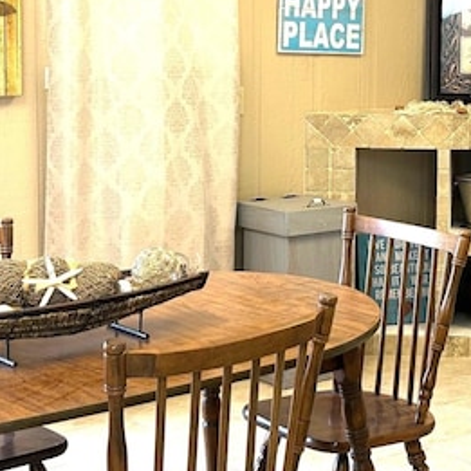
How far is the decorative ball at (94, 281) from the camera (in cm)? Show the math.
Opposite edges: (74, 279), (120, 279)
True span ≈ 9.4 cm
Apparent span = 120 − 74 = 46 px
Focal length ≈ 1260 px
Distance = focal length × true span ÷ apparent span = 1260 × 9.4 ÷ 46 = 257.5 cm
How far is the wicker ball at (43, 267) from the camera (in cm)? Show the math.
Opposite edges: (25, 268), (71, 267)
True span ≈ 9.4 cm
Apparent span = √((71 − 25)² + (268 − 267)²) = 46 px
Distance = focal length × true span ÷ apparent span = 1260 × 9.4 ÷ 46 = 257.5 cm
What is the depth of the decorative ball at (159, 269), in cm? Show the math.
Opposite edges: (129, 274), (188, 262)
True span ≈ 13.0 cm
Apparent span = √((188 − 129)² + (274 − 262)²) = 60 px
Distance = focal length × true span ÷ apparent span = 1260 × 13.0 ÷ 60 = 273.0 cm
